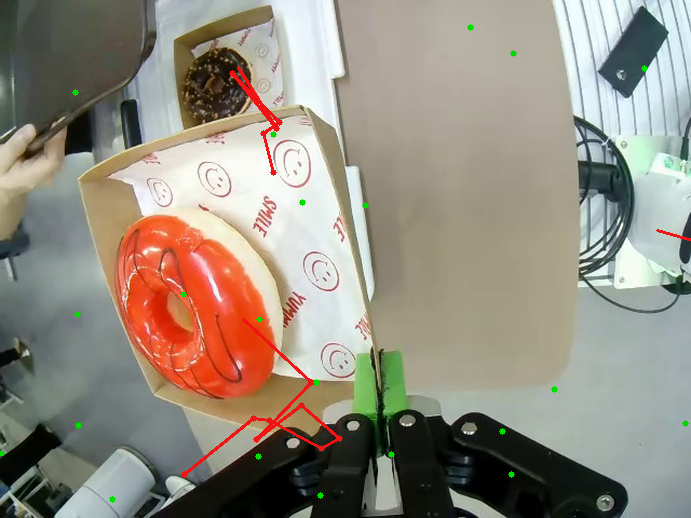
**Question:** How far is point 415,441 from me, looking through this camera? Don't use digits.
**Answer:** ninety-three millimetres

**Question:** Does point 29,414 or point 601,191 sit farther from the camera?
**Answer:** point 29,414

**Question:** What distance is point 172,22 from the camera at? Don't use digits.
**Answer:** three hundred eighty-three millimetres

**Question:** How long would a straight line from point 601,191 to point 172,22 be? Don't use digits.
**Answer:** six hundred fourteen millimetres

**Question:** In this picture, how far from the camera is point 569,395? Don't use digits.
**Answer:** nine hundred eighty-five millimetres

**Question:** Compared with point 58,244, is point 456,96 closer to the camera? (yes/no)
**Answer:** yes

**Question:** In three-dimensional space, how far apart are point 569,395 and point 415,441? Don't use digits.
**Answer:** one thousand one hundred sixty-seven millimetres

